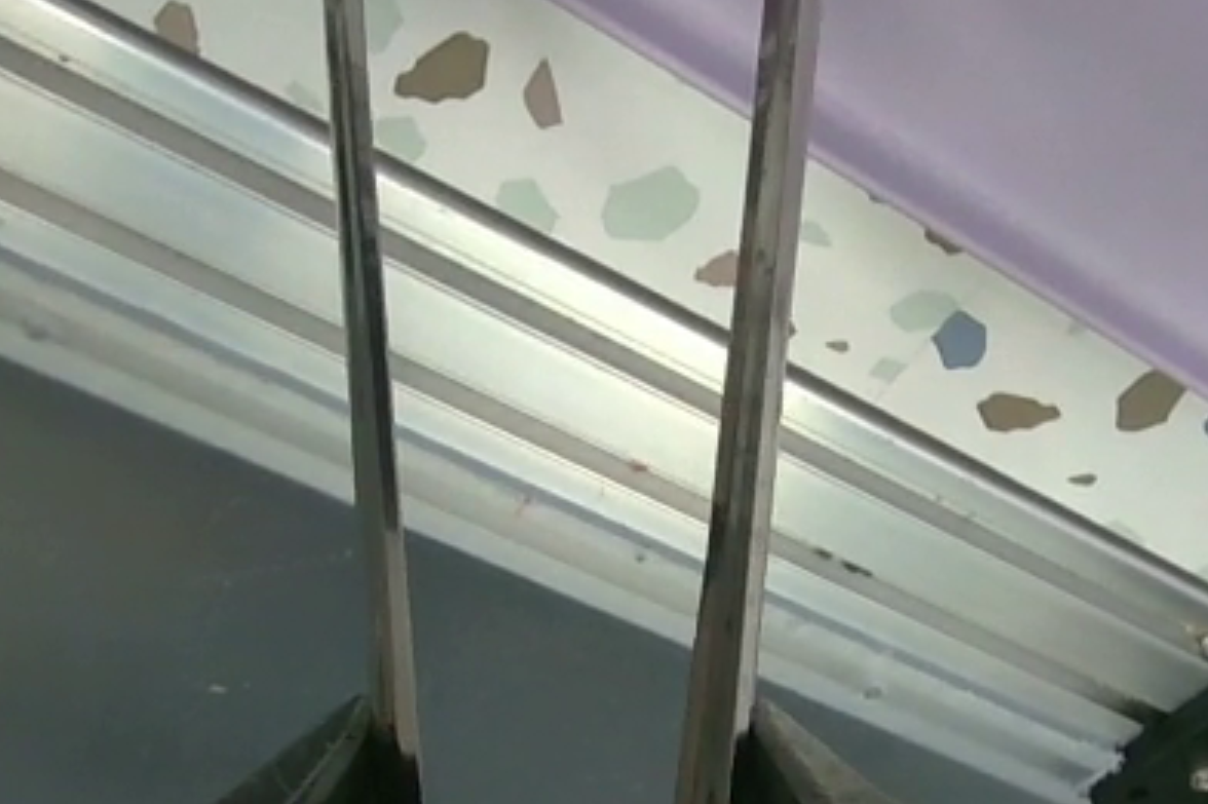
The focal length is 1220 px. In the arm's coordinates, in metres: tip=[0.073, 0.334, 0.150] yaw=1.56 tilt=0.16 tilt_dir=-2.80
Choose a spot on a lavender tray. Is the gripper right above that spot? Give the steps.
Lavender tray: pixel (1203, 78)
Where the gripper would land: (606, 214)
Error right in the image ≈ 0.114 m
Error up in the image ≈ 0.032 m
Image right, in the arm's axes = (cos(yaw), sin(yaw)) = (cos(1.56), sin(1.56)) = (0.011, 1.000)
Image up, in the arm's axes = (-sin(yaw), cos(yaw)) = (-1.000, 0.011)
Move = error right × image right + error up × image up = 0.114 × (0.011, 1.000) + 0.032 × (-1.000, 0.011) = (-0.031, 0.114) m
New position = tip + move = (0.073, 0.334) + (-0.031, 0.114) = (0.042, 0.448) m
Length of the move = √((-0.031)² + 0.114²) = 0.118 m
Lined up (within 0.02 m)? 0.118 ≥ 0.02, so no
